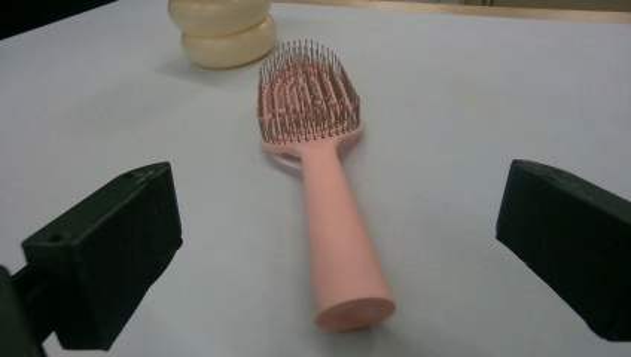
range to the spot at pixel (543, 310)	127 mm
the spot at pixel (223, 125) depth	255 mm
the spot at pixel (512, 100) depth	234 mm
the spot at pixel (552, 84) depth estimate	243 mm
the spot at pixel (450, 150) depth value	202 mm
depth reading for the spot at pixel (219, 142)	240 mm
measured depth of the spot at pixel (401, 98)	254 mm
